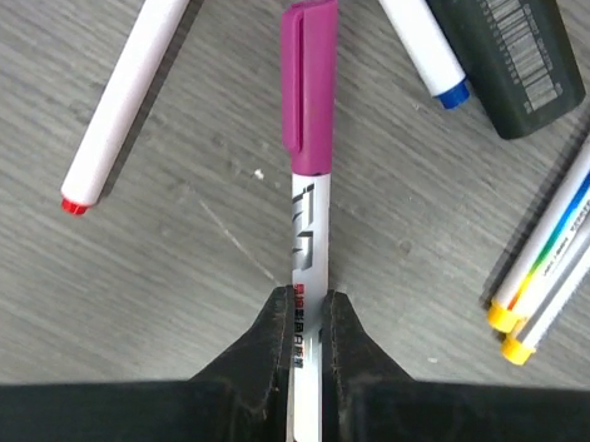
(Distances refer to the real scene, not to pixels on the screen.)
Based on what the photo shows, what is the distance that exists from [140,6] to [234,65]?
2.8 cm

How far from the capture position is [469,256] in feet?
0.497

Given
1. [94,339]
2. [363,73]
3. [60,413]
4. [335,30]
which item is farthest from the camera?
[94,339]

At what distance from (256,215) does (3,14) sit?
0.278 ft

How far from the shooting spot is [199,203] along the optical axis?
0.148 m

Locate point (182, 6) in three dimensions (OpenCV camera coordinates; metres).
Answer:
(-0.028, -0.053, 0.124)

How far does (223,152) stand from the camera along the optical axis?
5.62 inches

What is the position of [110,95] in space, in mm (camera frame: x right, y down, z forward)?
(-48, -33, 131)

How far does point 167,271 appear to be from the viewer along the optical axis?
156mm

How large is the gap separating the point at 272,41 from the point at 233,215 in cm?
5.1

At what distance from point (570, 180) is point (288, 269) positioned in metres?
0.086

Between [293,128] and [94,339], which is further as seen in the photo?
[94,339]

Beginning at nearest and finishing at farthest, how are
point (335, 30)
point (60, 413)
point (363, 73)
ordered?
1. point (60, 413)
2. point (335, 30)
3. point (363, 73)

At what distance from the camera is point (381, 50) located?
132 mm

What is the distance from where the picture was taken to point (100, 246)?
154 mm

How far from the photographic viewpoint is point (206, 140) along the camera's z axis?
14.2cm

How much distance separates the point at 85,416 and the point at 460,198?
0.428 ft

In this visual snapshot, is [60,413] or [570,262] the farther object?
[570,262]

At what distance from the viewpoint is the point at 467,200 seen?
145 millimetres

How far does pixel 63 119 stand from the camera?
0.141 metres

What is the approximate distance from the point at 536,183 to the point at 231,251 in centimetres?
9.4

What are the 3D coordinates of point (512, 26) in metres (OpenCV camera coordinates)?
(0.052, -0.046, 0.116)
